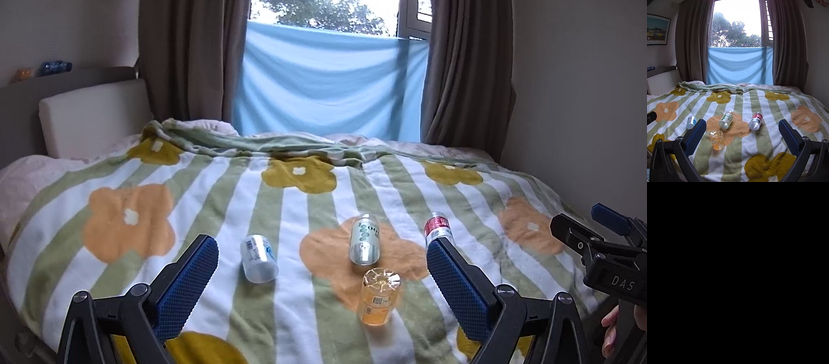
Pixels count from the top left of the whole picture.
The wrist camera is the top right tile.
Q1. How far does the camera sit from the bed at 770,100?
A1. Estimated at 68.9 cm.

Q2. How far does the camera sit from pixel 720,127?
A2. Estimated at 46.5 cm.

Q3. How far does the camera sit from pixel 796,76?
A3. Estimated at 110.1 cm.

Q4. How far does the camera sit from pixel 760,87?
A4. Estimated at 104.9 cm.

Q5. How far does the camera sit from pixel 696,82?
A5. Estimated at 102.4 cm.

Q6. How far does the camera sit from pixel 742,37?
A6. Estimated at 119.6 cm.

